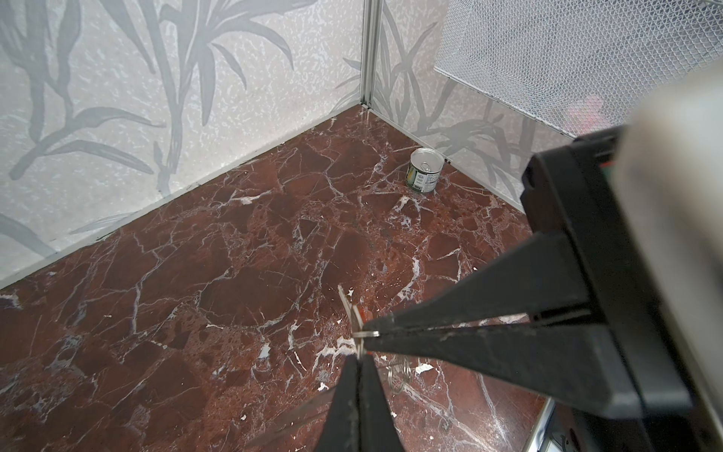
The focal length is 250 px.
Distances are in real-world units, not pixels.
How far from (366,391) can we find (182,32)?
585 mm

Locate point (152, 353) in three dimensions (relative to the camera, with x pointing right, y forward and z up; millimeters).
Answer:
(-309, 377, -179)

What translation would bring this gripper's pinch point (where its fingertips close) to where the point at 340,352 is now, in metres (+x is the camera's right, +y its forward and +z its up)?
(-0.030, 0.299, -0.134)

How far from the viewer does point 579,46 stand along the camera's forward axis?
0.42 meters

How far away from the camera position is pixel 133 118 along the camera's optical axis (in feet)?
1.47

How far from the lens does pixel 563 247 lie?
2.94 inches

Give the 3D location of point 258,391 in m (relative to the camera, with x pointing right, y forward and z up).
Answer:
(-0.144, 0.359, -0.221)

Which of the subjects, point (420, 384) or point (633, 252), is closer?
point (633, 252)

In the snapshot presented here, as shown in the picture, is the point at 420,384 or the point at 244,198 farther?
the point at 244,198

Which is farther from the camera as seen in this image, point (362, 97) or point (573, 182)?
point (362, 97)

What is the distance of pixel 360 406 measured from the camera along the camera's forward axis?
71mm

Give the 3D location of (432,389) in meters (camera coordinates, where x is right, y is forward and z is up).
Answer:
(0.106, 0.373, -0.227)

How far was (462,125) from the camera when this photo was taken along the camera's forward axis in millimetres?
658

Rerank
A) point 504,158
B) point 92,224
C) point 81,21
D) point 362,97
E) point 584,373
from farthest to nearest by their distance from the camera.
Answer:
point 362,97 > point 504,158 > point 92,224 > point 81,21 > point 584,373

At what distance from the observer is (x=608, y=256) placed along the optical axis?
0.228ft

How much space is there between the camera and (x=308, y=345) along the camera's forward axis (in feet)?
1.30

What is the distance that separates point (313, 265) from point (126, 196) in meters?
0.40

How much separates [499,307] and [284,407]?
0.38 metres

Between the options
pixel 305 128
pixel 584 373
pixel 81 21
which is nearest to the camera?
pixel 584 373

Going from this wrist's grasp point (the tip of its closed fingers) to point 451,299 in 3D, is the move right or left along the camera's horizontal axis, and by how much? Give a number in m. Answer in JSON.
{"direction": "right", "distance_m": 0.033}

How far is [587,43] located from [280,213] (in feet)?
1.99

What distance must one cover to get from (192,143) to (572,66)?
735 millimetres

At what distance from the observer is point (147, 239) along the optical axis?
0.48 metres

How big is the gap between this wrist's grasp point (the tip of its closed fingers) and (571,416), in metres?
0.09

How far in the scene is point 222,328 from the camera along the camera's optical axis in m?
0.40

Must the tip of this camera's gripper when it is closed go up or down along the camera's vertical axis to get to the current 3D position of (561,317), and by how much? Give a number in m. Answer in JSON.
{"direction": "up", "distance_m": 0.024}

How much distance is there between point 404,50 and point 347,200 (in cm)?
41.4
